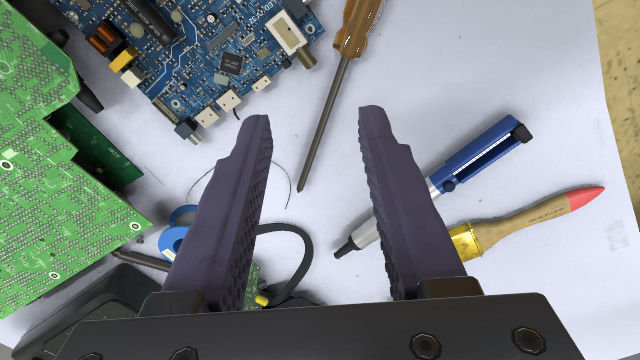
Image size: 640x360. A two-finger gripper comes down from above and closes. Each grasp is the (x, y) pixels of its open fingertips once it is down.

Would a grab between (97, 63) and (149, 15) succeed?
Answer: No

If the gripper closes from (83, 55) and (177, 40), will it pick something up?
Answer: No

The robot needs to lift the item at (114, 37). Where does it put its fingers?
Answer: [[70, 9], [171, 78]]

